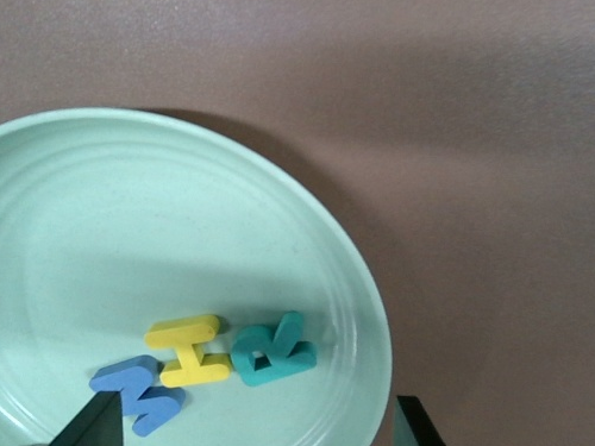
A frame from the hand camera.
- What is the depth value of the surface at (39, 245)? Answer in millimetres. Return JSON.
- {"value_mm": 190}
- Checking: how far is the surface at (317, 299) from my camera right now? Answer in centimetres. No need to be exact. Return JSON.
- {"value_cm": 19}
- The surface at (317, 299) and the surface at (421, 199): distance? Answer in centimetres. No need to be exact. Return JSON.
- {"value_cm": 6}
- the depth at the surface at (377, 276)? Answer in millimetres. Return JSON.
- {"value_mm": 189}
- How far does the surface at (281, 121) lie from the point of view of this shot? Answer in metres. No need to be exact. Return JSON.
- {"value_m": 0.17}
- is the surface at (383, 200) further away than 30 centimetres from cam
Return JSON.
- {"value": false}
